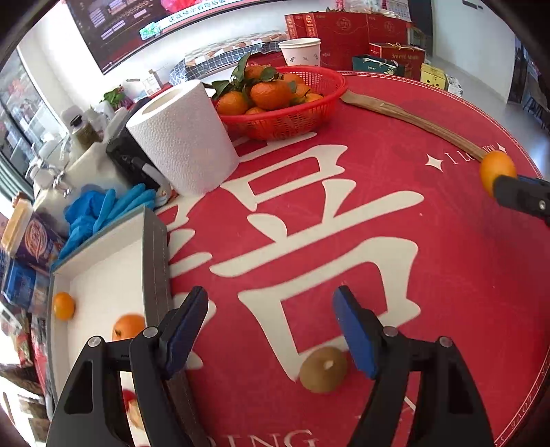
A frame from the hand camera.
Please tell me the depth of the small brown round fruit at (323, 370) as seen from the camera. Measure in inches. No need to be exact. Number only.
4

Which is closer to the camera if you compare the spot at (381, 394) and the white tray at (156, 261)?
spot at (381, 394)

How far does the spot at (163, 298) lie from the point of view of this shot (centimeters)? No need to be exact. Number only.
14

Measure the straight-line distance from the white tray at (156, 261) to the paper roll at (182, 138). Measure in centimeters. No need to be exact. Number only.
10

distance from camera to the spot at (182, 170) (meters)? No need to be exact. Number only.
0.17

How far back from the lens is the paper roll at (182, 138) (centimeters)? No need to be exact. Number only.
14

